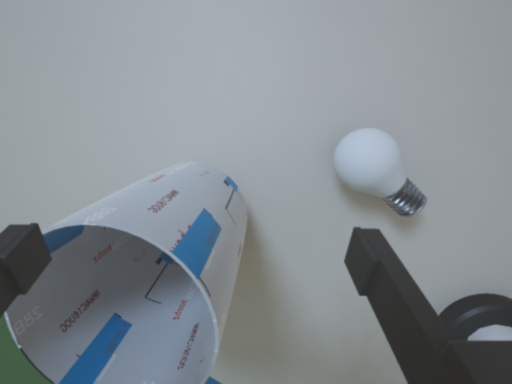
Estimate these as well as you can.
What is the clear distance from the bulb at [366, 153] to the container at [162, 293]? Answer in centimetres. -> 8.5 centimetres
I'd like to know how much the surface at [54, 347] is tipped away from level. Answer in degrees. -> 90°
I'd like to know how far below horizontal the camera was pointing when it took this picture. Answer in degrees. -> 73°
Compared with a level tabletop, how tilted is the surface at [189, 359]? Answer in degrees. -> 90°
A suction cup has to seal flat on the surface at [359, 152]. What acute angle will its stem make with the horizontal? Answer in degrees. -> 55°
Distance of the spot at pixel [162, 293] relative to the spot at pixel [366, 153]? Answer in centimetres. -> 20.4 centimetres
